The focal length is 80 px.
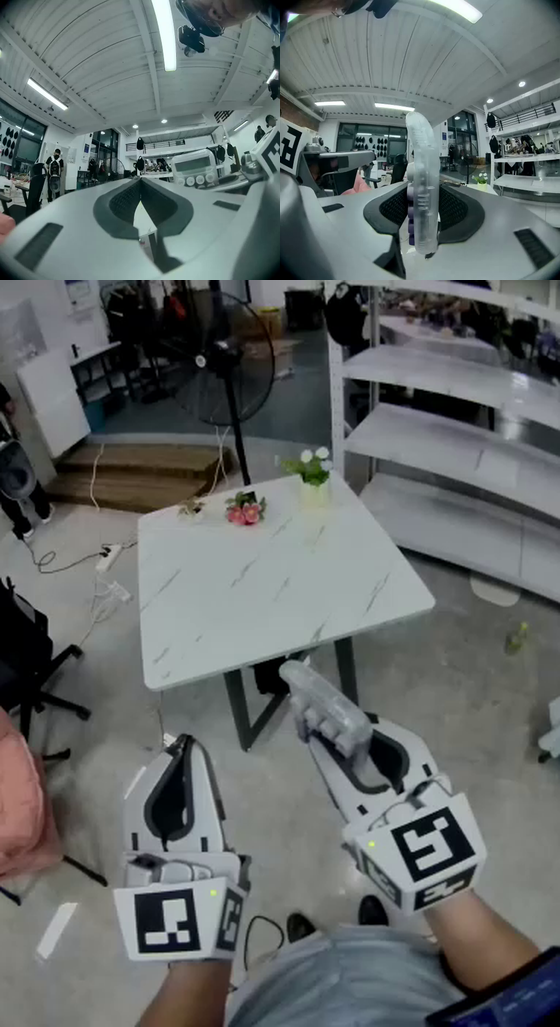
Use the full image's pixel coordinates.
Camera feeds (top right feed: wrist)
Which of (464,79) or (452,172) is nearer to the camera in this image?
(464,79)

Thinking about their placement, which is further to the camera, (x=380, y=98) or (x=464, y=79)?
(x=380, y=98)

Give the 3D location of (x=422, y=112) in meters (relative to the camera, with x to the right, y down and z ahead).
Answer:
(0.120, -1.170, 3.395)

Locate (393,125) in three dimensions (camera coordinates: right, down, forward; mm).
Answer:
(-1334, -754, 4036)

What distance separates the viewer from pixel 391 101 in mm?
2629

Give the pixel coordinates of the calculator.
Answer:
(424, 164)

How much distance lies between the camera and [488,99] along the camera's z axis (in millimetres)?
4618

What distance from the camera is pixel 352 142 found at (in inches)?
132.33

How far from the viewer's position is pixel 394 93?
2.071 metres

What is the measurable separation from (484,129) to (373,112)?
8468 millimetres

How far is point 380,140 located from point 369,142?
0.538m

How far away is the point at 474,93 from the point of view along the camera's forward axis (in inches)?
73.95

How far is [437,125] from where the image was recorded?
158.02 inches

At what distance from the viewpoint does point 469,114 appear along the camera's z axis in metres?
6.428

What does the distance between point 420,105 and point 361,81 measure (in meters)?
1.981

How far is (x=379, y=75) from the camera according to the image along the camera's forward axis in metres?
1.558

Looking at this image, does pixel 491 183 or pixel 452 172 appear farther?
pixel 452 172

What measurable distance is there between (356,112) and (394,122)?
1.777 m
